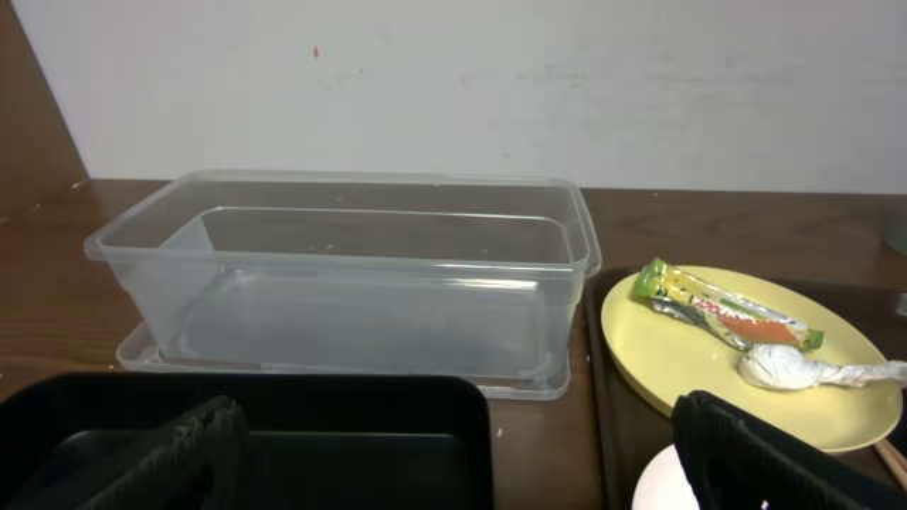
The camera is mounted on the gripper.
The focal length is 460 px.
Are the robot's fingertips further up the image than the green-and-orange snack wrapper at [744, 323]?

no

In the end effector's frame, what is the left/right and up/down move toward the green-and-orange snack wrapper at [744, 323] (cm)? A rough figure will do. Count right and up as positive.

(22, -13)

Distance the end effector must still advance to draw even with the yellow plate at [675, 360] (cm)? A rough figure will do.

20

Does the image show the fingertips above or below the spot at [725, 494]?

above

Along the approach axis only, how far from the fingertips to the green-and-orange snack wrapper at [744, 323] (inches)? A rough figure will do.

9

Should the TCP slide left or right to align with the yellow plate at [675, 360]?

right

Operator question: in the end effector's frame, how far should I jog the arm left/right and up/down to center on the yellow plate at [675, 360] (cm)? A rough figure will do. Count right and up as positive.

(16, -14)

